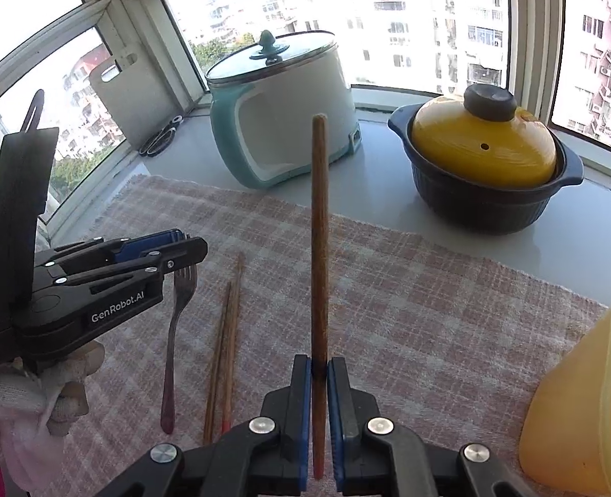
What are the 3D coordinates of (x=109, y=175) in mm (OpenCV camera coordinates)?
(-435, -173, 592)

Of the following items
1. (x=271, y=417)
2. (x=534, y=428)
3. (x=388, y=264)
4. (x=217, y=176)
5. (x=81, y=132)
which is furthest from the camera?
(x=81, y=132)

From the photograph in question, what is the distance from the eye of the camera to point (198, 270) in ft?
1.10

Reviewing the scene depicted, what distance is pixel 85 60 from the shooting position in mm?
470

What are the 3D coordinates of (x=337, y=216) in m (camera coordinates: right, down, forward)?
(0.034, -0.034, 0.330)

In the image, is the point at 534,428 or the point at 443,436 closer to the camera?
the point at 534,428

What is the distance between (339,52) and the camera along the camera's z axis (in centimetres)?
31.9

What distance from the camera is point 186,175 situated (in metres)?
0.48

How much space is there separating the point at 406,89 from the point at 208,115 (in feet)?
1.38

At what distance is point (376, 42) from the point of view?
39.5 centimetres

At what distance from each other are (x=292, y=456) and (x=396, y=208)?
0.29m

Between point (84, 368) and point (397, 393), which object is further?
point (397, 393)

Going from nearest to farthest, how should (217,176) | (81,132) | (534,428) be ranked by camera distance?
(534,428), (217,176), (81,132)

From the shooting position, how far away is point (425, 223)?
0.982 ft

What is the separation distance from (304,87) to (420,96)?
0.706ft

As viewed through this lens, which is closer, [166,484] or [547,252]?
[166,484]

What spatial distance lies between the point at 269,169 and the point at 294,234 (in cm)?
9.0

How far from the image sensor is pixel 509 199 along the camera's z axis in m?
0.21

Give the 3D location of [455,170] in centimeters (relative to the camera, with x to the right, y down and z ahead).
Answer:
(12.0, -6.6, 23.0)

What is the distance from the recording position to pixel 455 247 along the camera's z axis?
10.74 inches

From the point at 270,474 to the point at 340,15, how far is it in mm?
525

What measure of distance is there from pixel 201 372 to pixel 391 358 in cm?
16.6

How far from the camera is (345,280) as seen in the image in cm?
28.0
